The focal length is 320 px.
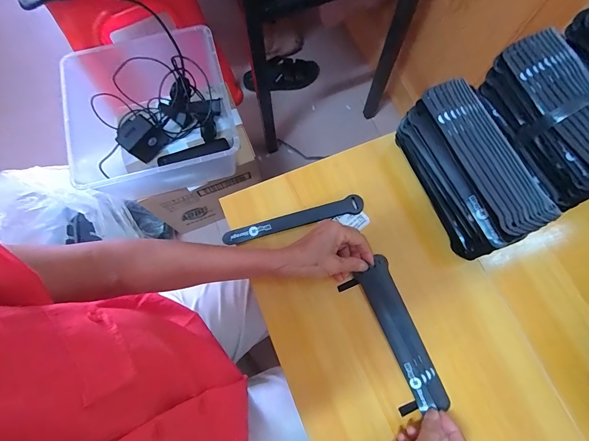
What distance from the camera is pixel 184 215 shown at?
853 mm

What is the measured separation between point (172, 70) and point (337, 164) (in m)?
0.446

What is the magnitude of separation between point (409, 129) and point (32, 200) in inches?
35.81

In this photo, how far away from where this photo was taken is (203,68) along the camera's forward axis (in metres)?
0.690

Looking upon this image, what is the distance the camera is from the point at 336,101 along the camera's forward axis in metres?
1.118

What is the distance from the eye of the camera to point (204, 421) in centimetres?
33.6

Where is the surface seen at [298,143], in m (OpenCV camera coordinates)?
(0.013, -0.272, 1.124)

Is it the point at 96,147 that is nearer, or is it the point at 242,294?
the point at 242,294

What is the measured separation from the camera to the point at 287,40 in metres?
1.127

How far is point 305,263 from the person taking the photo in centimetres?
37.0

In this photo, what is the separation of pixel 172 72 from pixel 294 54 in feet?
2.122

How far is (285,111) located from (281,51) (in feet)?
0.825

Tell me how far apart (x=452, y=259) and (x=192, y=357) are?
15.59 inches

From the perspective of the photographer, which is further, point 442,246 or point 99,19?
point 99,19

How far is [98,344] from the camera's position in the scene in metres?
0.234

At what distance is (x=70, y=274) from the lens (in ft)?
1.031

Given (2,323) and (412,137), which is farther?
(412,137)

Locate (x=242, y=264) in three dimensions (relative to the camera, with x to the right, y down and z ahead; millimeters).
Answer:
(-61, 52, 373)

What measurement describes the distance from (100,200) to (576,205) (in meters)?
0.945

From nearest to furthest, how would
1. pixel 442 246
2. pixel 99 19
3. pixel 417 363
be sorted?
1. pixel 417 363
2. pixel 442 246
3. pixel 99 19

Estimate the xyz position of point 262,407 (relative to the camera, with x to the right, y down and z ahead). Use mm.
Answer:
(-48, 280, 476)

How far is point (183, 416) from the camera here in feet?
1.009

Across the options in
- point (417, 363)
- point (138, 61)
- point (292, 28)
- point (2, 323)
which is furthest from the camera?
point (292, 28)
